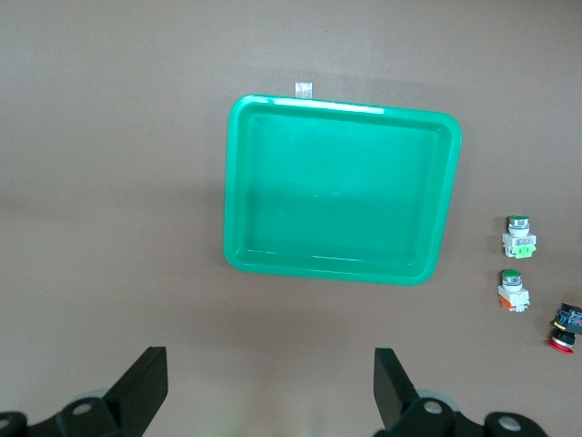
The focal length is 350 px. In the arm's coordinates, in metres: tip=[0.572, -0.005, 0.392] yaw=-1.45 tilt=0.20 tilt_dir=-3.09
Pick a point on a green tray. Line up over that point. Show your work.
Green tray: at (340, 187)
Where the gripper would land: (290, 190)
Error right in the image ≈ 0.078 m
Error up in the image ≈ 0.003 m
Image right, in the arm's axes = (cos(yaw), sin(yaw)) = (cos(-1.45), sin(-1.45)) = (0.121, -0.993)
Image up, in the arm's axes = (-sin(yaw), cos(yaw)) = (0.993, 0.121)
Move = error right * image right + error up * image up = 0.078 * (0.121, -0.993) + 0.003 * (0.993, 0.121) = (0.012, -0.077) m
Target = tip + move = (0.572, -0.005) + (0.012, -0.077) = (0.584, -0.082) m
Distance to move = sqrt(0.012^2 + (-0.077)^2) = 0.078 m
Lined up before moving (within 0.02 m)? 0.078 >= 0.02, so no
